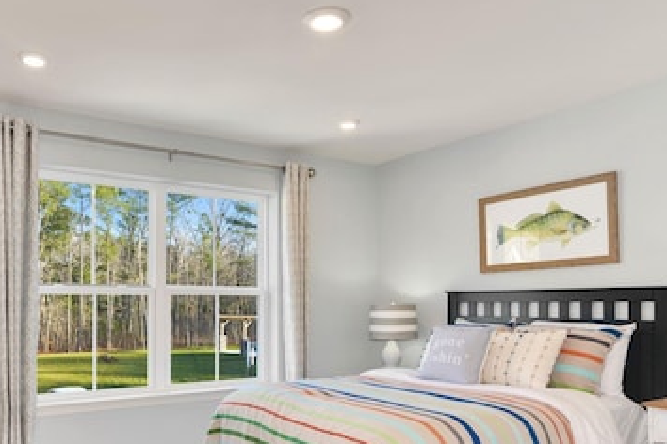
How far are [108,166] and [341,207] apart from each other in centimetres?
198

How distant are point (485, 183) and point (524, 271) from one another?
705 mm

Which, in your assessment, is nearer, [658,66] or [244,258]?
[658,66]

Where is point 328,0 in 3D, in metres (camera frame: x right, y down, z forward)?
(-0.04, -0.87, 2.49)

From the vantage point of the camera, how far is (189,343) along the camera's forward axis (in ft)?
13.8

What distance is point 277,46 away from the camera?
2.86 metres

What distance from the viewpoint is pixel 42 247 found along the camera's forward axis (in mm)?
3617

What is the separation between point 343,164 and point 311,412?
111 inches

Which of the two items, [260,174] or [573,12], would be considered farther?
[260,174]

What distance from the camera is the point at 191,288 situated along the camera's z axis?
4.22m

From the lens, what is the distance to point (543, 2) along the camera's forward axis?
2.62 metres

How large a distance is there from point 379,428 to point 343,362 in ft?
8.44

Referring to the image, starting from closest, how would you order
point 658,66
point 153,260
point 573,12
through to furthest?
point 573,12 → point 658,66 → point 153,260

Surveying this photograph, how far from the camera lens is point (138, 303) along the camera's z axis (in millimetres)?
3979

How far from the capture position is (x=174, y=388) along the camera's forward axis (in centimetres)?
405

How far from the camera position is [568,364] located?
3330mm

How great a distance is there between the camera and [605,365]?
3.37m

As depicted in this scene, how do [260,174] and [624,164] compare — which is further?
[260,174]

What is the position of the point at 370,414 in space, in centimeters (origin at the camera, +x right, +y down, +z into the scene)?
(15, 83, 250)

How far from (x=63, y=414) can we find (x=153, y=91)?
208 centimetres

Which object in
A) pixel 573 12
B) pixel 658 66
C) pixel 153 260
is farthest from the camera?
pixel 153 260

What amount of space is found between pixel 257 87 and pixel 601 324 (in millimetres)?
2421

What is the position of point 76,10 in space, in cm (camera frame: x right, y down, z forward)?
(-107, -87, 242)
